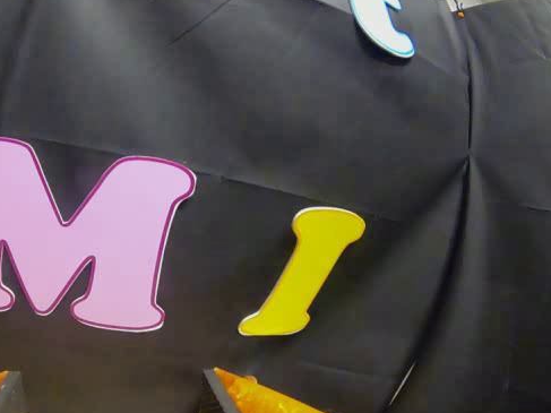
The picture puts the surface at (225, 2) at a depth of 53.5 centimetres.
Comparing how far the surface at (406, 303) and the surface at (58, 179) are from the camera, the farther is the surface at (406, 303).
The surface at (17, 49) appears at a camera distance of 37.4 centimetres.
